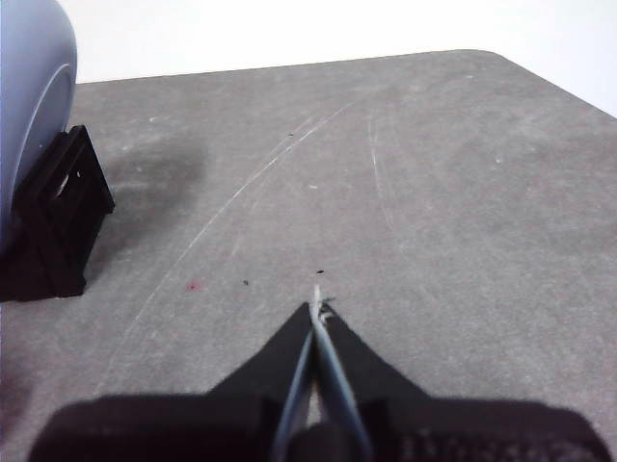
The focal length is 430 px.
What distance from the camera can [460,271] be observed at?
29.8 centimetres

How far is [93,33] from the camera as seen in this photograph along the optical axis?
26.16 inches

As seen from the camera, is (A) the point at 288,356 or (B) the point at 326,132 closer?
(A) the point at 288,356

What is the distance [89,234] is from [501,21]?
2.313 feet

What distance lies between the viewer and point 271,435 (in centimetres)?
6.5

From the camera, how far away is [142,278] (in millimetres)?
308

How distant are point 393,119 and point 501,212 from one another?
0.209 meters

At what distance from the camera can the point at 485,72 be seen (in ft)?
2.116

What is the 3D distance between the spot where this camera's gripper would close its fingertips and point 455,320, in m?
0.157

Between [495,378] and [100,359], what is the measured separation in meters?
0.220

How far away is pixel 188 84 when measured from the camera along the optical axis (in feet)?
2.177

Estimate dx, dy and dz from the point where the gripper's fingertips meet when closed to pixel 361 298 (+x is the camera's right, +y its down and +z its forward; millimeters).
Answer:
(29, 19, 149)

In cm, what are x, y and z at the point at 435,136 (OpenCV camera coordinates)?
(13.0, -10.2, 47.5)

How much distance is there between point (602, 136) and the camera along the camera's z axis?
45.4cm

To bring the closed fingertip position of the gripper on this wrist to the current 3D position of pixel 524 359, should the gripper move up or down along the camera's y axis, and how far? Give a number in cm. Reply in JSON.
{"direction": "down", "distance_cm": 4.5}

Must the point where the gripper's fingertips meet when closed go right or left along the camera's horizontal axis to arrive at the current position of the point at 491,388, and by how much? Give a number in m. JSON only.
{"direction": "right", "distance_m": 0.091}

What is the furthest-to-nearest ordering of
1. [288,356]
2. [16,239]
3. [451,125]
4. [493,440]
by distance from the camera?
1. [451,125]
2. [16,239]
3. [288,356]
4. [493,440]

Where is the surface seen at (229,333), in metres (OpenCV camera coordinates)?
(-0.052, 0.063, 0.264)

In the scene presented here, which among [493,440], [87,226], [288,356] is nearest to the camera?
[493,440]

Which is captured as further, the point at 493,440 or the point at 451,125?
the point at 451,125

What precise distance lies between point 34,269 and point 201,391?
0.135 meters

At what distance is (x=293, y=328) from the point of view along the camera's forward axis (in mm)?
107

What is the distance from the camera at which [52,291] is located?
28.0cm

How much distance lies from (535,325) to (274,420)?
0.236 m

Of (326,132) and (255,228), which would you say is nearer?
(255,228)

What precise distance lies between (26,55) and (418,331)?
251mm

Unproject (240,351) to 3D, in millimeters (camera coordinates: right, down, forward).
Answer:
(-44, 71, 253)
